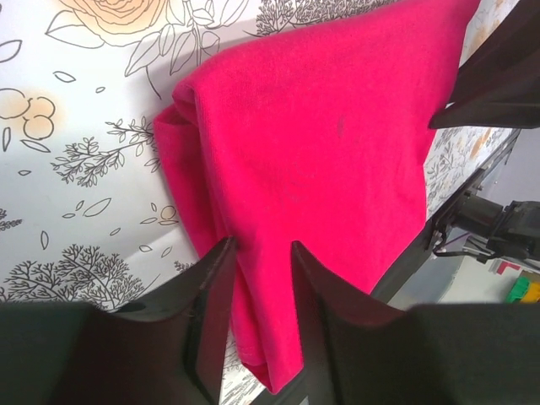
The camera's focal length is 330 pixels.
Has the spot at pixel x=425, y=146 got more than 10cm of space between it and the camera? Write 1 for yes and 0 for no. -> 1
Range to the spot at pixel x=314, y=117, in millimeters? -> Approx. 164mm
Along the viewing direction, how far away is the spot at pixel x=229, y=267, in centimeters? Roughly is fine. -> Approx. 12cm
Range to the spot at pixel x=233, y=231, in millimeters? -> Approx. 150mm
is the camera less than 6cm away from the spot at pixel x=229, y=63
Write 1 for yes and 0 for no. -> 0
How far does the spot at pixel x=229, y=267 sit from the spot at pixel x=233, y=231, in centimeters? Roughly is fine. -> Approx. 3cm
